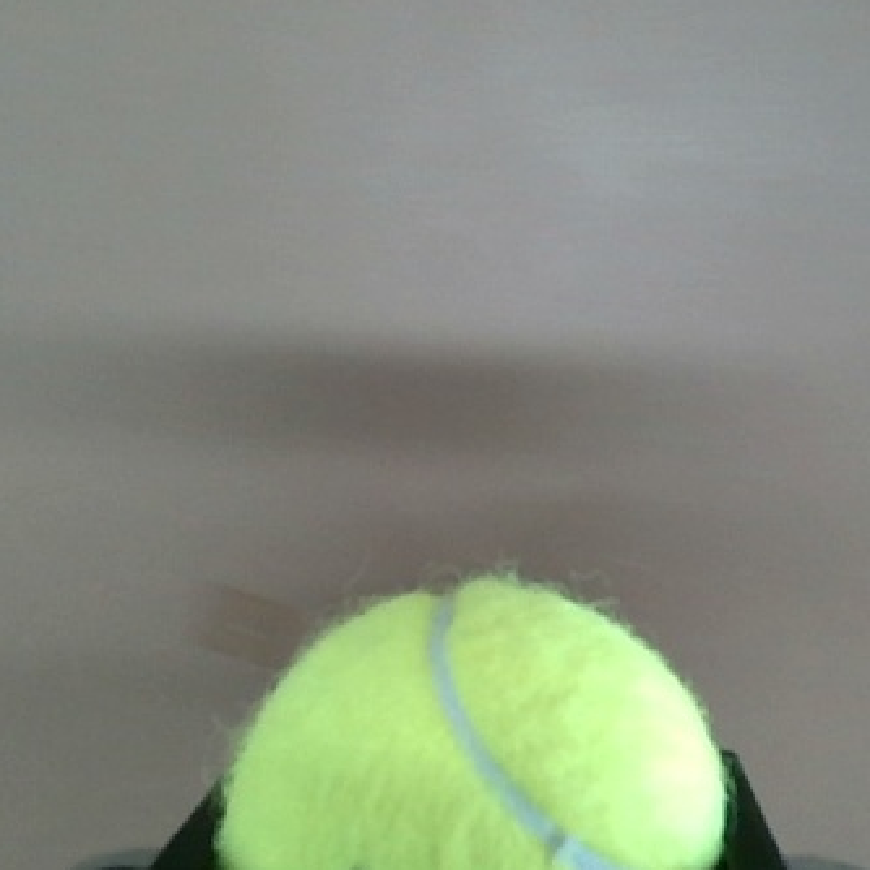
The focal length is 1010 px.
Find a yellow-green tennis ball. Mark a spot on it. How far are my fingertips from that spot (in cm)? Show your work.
Where the fingertips would meet: pixel (497, 798), depth ≈ 16.4 cm
Yellow-green tennis ball: pixel (472, 837), depth ≈ 10.5 cm
Ahead = object depth − fingertip depth = 10.5 − 16.4 = -5.9 cm
Right of the fingertips ≈ 0.1 cm
Down from the fingertips ≈ -1.7 cm
Total distance = √(ahead² + right² + down²) = √((-5.9)² + 0.1² + (-1.7)²) = 6.1 cm
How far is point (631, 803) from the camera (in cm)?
11.0
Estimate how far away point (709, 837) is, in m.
0.118
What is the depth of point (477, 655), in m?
0.120
